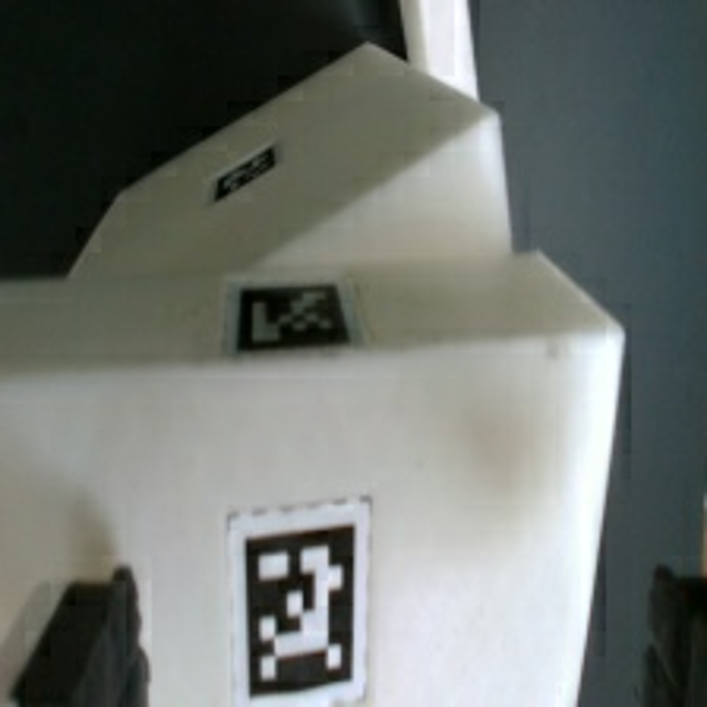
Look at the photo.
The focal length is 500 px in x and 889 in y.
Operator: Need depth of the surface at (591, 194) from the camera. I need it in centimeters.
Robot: 27.1 centimeters.
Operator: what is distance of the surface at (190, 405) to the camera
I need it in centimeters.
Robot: 8.0 centimeters.
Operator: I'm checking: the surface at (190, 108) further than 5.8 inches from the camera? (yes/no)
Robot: Yes.
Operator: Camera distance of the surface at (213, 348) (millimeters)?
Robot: 83 millimeters.
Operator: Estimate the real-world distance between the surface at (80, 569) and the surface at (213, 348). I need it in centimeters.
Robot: 3.0 centimeters.
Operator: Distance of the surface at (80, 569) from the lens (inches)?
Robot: 3.2 inches.
